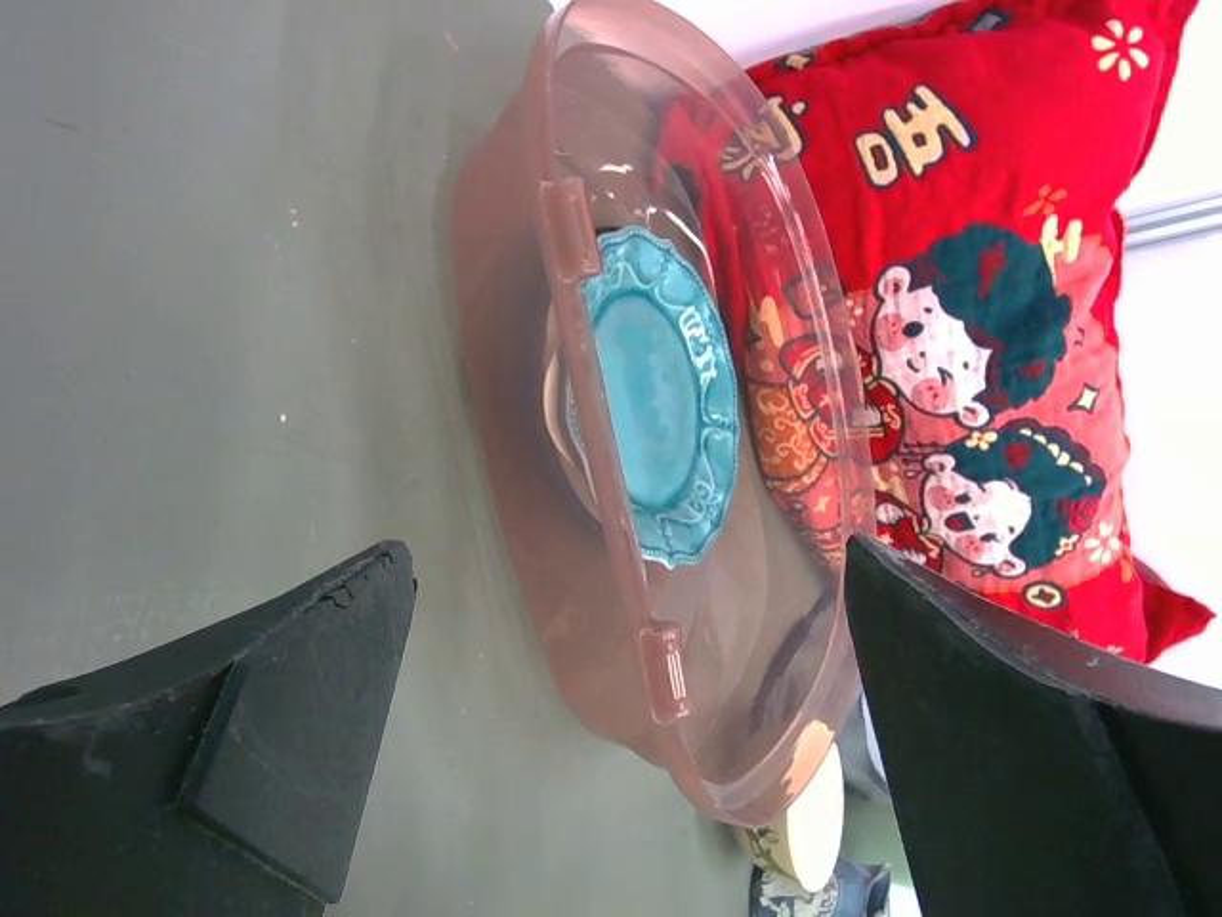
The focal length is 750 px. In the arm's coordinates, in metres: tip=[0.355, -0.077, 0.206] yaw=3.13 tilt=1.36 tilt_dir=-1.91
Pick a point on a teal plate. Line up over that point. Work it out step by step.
Teal plate: pixel (659, 335)
Going straight down, the gripper lands at: (165, 612)
Error right in the image ≈ 0.253 m
Error up in the image ≈ 0.199 m
Image right, in the arm's axes = (cos(yaw), sin(yaw)) = (cos(3.13), sin(3.13)) = (-1.000, 0.012)
Image up, in the arm's axes = (-sin(yaw), cos(yaw)) = (-0.012, -1.000)
Move = error right × image right + error up × image up = 0.253 × (-1.000, 0.012) + 0.199 × (-0.012, -1.000) = (-0.255, -0.196) m
Goal = tip + move = (0.355, -0.077) + (-0.255, -0.196) = (0.100, -0.273) m
Distance to move = √((-0.255)² + (-0.196)²) = 0.322 m
Lined up before moving (within 0.02 m)? 0.322 ≥ 0.02, so no
